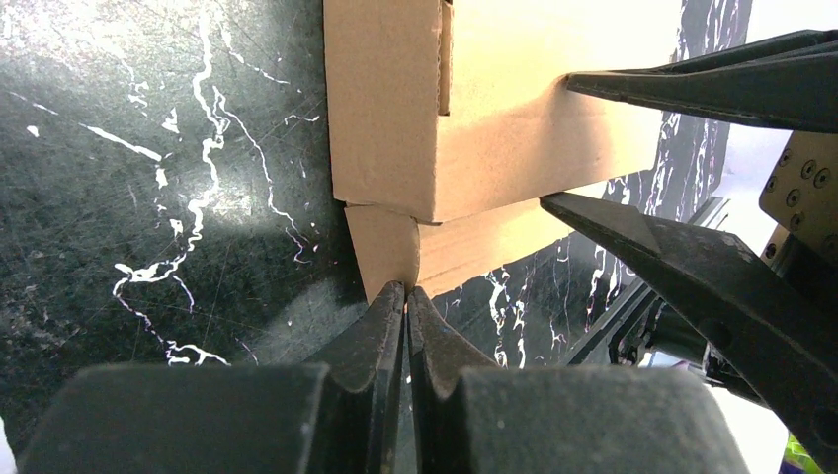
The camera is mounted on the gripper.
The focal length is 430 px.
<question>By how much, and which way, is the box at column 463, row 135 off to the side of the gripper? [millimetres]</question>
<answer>Estimate: 18 mm right.</answer>
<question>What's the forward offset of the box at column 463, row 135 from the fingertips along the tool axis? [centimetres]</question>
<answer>2.2 cm from the fingertips.</answer>
